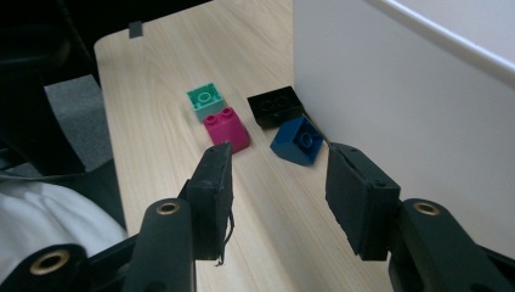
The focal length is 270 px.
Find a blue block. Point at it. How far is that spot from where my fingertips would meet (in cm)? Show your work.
Where the fingertips would meet: pixel (277, 161), depth ≈ 11.2 cm
Blue block: pixel (295, 145), depth ≈ 22.1 cm
Forward = object depth - fingertip depth = 22.1 - 11.2 = 10.9 cm
Right of the fingertips ≈ 2.4 cm
Down from the fingertips ≈ -0.7 cm
Straight-line distance = √(forward² + right² + down²) = √(10.9² + 2.4² + (-0.7)²) = 11.2 cm
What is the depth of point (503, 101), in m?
0.09
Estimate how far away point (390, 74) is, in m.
0.13
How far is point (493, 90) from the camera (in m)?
0.09
